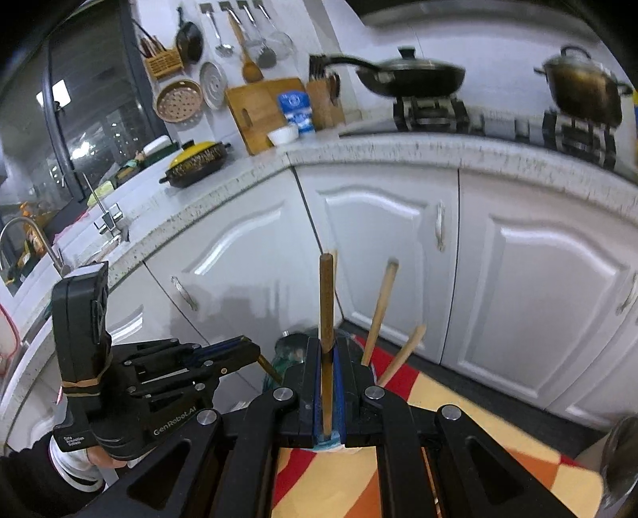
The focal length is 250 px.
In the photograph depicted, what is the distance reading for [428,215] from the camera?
0.453 m

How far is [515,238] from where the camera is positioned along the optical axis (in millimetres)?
337

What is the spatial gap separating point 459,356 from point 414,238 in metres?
0.418

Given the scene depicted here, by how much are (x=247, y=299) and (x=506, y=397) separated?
2.934 ft

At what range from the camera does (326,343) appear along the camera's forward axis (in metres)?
0.117

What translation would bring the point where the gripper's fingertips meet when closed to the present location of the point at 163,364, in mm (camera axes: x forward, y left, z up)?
(37, 133, -32)

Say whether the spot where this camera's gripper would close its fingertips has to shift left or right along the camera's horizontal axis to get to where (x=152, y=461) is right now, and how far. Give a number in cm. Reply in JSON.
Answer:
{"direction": "left", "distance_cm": 4.9}

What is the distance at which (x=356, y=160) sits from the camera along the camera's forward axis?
1.508 feet

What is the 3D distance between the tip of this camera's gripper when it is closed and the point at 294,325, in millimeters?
736

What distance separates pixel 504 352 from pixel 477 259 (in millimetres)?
297

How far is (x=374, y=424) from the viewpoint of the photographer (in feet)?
0.230

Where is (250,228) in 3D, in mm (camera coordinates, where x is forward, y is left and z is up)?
(612, 186, 141)

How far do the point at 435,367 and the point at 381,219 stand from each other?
0.565 m

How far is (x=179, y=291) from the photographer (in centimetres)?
51.3

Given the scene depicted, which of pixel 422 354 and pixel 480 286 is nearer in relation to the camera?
pixel 480 286

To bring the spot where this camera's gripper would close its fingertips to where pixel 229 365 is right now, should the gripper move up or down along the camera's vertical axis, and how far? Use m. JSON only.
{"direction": "down", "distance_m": 0.027}

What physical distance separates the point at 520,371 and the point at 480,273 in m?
0.352

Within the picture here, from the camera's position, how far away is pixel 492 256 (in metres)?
0.397

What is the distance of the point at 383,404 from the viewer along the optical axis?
7.5cm

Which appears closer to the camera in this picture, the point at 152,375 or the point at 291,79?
the point at 152,375

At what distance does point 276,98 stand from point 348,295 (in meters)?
0.820

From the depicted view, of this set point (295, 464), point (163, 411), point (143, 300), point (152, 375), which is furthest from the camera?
point (143, 300)

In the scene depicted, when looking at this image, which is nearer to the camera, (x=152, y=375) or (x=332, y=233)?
(x=152, y=375)

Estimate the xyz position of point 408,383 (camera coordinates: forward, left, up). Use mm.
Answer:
(320, -127, -146)

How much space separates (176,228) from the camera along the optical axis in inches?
17.76

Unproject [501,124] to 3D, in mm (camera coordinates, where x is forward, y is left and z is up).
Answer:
(366, -421, 371)

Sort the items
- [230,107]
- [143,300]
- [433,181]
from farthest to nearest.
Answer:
1. [230,107]
2. [143,300]
3. [433,181]
